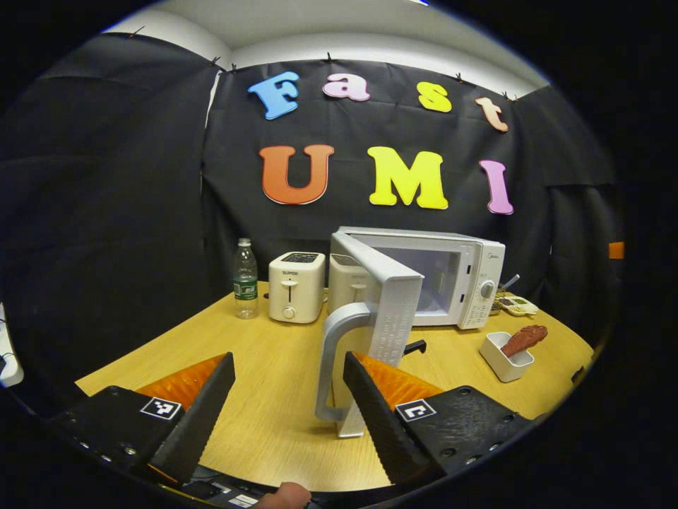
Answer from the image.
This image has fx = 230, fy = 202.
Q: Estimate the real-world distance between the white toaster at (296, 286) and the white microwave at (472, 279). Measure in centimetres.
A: 39.4 cm
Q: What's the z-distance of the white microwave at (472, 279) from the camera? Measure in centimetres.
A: 43.9 cm
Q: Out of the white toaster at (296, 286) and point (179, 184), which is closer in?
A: The white toaster at (296, 286)
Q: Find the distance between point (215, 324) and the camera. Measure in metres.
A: 0.429 m
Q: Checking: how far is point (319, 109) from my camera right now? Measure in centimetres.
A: 79.9 cm
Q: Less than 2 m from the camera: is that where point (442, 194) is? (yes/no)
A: Yes
